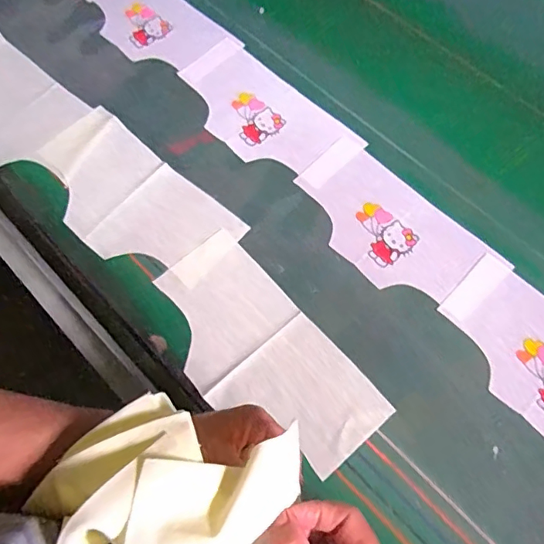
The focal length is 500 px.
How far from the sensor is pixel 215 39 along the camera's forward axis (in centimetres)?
78.0

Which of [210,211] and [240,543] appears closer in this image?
[240,543]

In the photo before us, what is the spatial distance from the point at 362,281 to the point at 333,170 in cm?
16.4

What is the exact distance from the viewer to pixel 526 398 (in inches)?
21.34

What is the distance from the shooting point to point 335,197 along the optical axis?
661mm

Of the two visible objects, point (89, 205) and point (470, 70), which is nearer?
point (89, 205)

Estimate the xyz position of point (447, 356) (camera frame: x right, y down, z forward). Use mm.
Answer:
(202, 97, 567)

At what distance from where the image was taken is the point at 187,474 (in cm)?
32.7

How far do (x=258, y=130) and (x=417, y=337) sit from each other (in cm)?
36.2

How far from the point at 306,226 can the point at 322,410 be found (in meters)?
0.234

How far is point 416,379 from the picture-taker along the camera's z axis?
559mm

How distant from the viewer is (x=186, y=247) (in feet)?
2.103

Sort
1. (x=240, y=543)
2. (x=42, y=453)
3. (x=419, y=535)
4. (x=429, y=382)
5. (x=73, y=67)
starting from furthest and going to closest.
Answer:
(x=73, y=67) → (x=429, y=382) → (x=419, y=535) → (x=42, y=453) → (x=240, y=543)

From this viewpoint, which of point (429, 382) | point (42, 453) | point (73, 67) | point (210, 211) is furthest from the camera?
point (73, 67)

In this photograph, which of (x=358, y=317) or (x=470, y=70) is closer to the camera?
(x=358, y=317)

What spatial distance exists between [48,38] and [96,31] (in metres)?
0.076

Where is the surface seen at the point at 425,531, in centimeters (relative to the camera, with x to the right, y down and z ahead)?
(15.5, 26.1, 49.3)

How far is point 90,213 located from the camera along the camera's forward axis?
67.7 centimetres

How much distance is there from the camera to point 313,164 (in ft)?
2.235

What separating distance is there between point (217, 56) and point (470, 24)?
1.378ft

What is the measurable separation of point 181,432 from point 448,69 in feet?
2.499

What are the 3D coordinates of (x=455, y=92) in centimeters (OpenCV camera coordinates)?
(31.1, -30.3, 84.9)

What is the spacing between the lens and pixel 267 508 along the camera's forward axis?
32.6 cm
